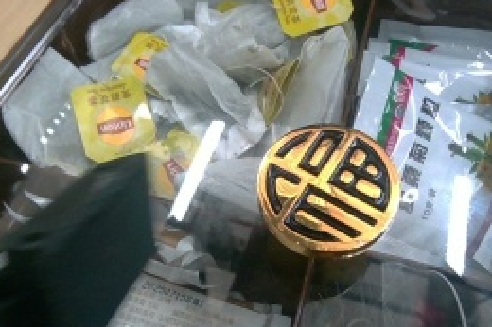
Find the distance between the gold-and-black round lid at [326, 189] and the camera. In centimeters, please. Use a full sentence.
In camera coordinates, the gold-and-black round lid at [326, 189] has a depth of 9.4 cm.
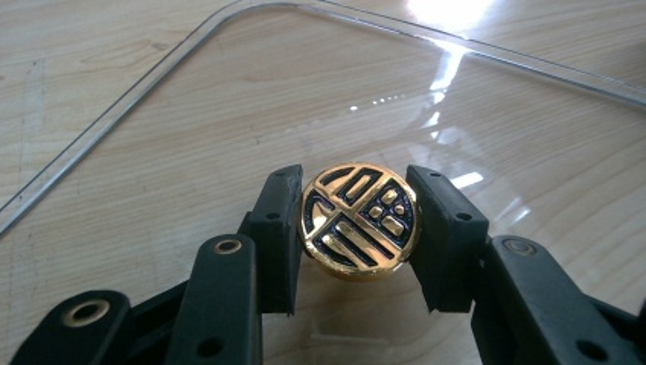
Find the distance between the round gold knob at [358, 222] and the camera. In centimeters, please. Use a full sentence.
In camera coordinates, the round gold knob at [358, 222] has a depth of 7.5 cm.
